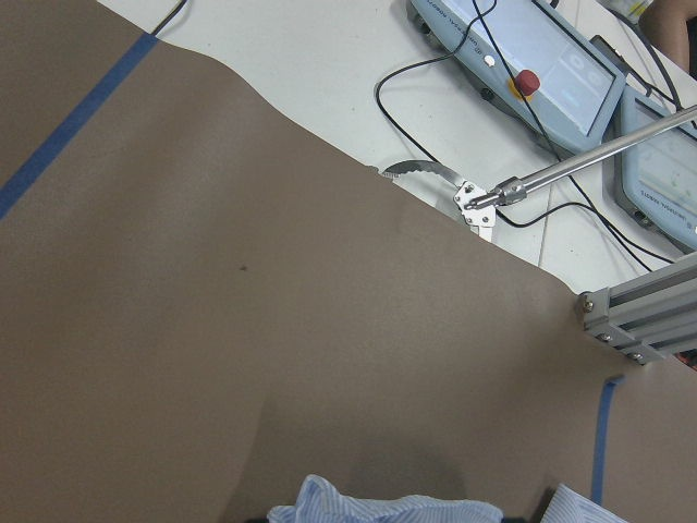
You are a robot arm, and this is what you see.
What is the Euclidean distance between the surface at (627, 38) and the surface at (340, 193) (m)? About 0.780 meters.
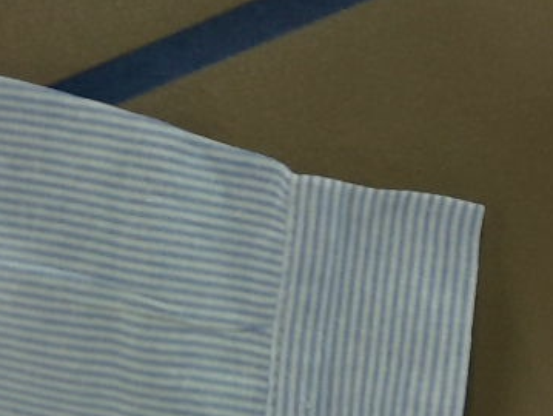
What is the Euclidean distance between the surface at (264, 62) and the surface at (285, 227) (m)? About 0.039 meters.
